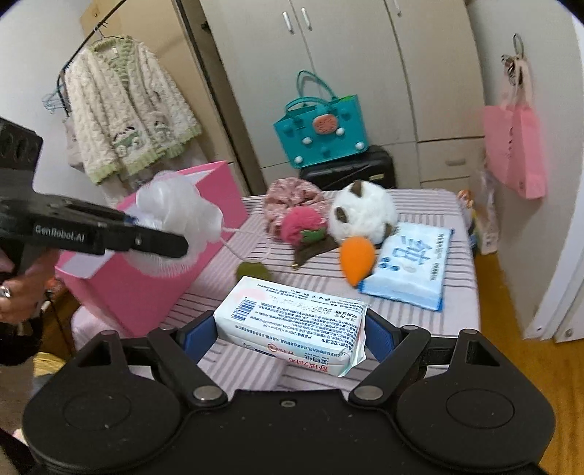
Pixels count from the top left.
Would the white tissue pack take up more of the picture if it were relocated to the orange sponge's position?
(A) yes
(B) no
(B) no
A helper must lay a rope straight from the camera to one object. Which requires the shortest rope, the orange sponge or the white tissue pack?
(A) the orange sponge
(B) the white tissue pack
(B) the white tissue pack
